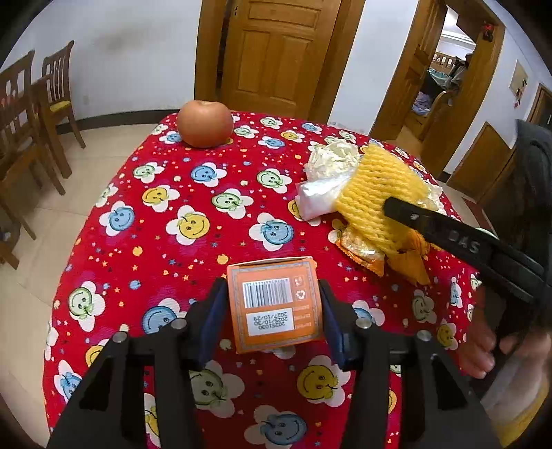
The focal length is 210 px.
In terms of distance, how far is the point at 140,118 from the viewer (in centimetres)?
129.4

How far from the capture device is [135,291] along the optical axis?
128mm

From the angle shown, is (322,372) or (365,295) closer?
(322,372)

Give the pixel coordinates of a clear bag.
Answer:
[317, 200]

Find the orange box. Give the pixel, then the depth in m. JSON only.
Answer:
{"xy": [274, 304], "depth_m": 0.099}

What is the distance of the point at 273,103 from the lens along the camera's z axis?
1506mm

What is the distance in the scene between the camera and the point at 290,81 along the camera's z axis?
1.338m

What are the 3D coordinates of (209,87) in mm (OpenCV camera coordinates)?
(-468, -1038, 1265)

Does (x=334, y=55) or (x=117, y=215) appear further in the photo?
(x=334, y=55)

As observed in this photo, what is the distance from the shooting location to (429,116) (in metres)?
2.140

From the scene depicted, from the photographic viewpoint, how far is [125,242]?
0.149 m

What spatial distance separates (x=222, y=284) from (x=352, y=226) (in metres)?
0.126

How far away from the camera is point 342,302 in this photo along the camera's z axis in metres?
0.094

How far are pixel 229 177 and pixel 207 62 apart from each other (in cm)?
140.3

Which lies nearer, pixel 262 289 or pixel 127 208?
pixel 262 289

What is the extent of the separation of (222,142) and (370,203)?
201 millimetres

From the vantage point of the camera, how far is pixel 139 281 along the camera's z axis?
5.25 inches

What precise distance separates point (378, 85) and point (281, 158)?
1418 millimetres

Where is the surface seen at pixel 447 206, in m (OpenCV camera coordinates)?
(0.320, -0.040, 0.291)
